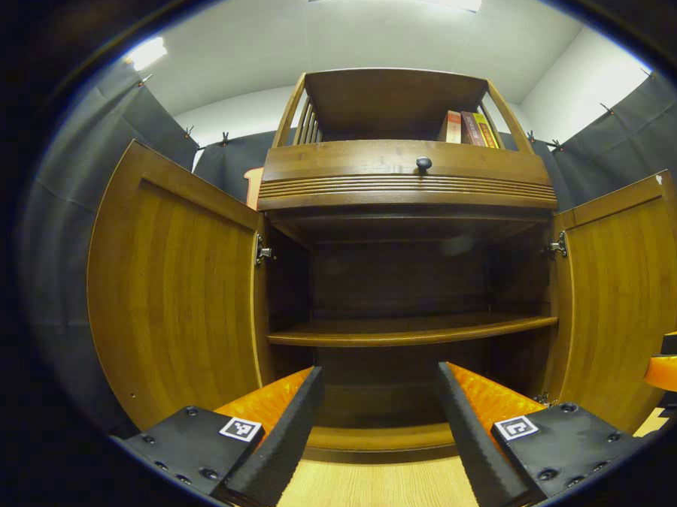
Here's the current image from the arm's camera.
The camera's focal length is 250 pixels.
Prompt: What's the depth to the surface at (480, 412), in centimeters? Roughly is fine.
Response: Close to 7 cm.

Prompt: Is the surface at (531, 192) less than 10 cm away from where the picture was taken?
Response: No.

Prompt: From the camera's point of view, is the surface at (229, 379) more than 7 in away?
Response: Yes.

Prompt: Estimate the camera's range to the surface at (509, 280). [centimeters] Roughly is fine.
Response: It's 50 cm away.

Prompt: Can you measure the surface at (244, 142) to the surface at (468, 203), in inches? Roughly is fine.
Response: I get 50 in.

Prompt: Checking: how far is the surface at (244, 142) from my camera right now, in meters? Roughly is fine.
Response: The surface at (244, 142) sits about 1.15 m away.

